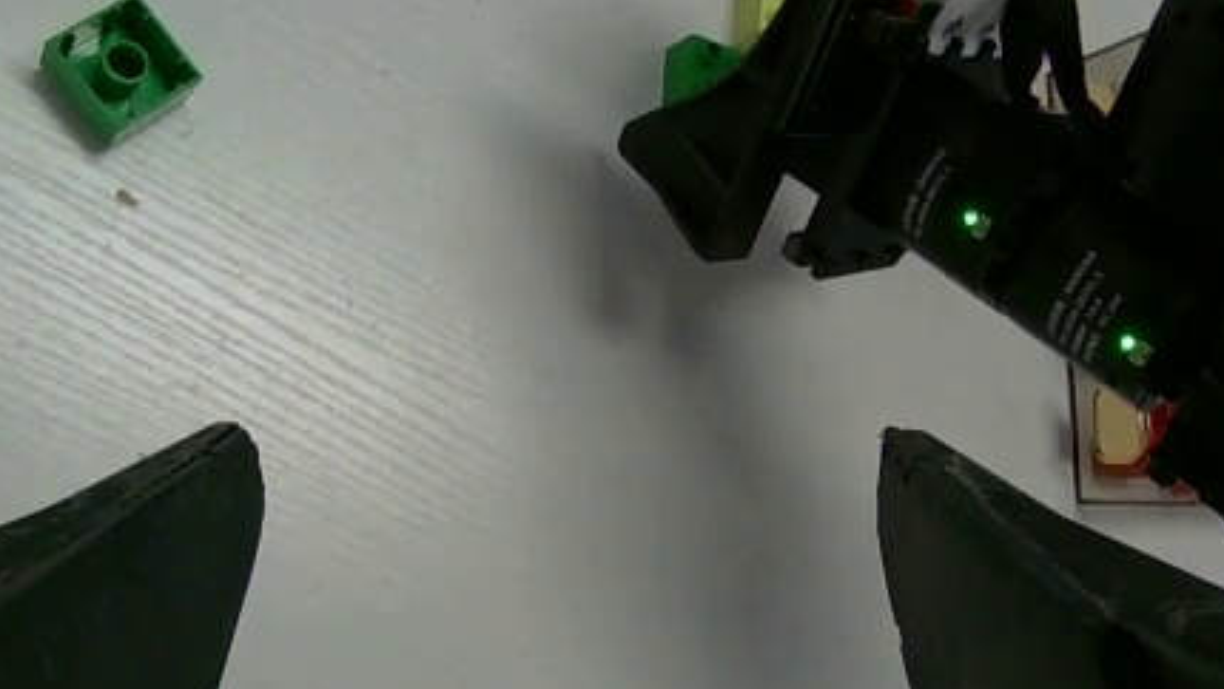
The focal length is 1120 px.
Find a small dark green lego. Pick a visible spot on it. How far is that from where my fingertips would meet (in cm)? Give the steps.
Where the fingertips would meet: pixel (564, 452), depth ~ 14.9 cm
Small dark green lego: pixel (118, 66), depth ~ 33.9 cm
Ahead = object depth - fingertip depth = 33.9 - 14.9 = 19.0 cm
Right of the fingertips ~ -14.3 cm
Down from the fingertips ~ -9.6 cm
Straight-line distance = sqrt(ahead**2 + right**2 + down**2) = sqrt(19.0**2 + (-14.3)**2 + (-9.6)**2) = 25.6 cm
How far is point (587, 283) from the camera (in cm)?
43.1
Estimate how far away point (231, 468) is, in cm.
13.9
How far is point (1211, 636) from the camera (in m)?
0.08
